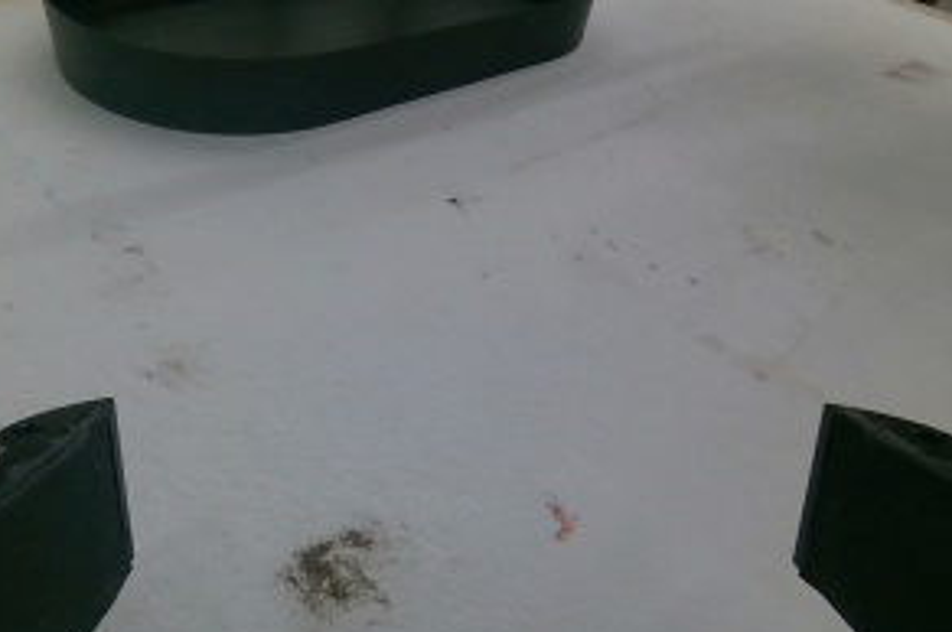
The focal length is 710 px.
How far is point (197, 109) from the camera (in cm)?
27.0
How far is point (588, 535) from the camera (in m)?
0.17
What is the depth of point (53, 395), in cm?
18.1
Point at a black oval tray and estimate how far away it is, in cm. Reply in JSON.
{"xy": [210, 66], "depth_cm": 25.8}
